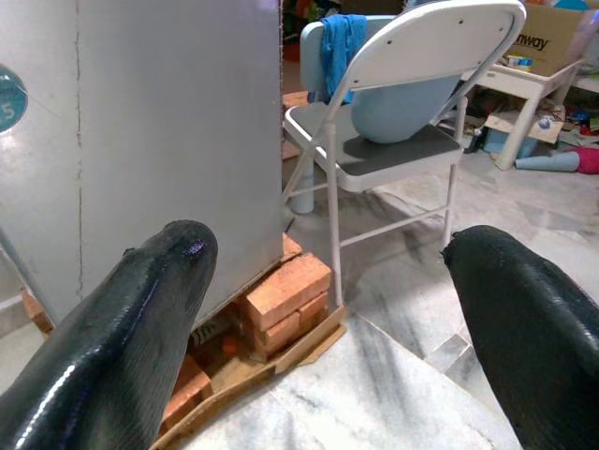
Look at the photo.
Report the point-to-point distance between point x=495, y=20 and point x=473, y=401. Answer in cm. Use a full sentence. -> The actual distance between point x=495, y=20 and point x=473, y=401 is close to 81.6cm.
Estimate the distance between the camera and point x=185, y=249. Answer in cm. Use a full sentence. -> The camera depth at point x=185, y=249 is 8.5cm.
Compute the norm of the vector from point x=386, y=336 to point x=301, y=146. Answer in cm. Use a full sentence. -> Taking depth into account, point x=386, y=336 and point x=301, y=146 are 54.2cm apart.
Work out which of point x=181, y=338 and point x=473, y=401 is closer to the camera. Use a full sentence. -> Of point x=473, y=401 and point x=181, y=338, the one nearer the lens is point x=181, y=338.
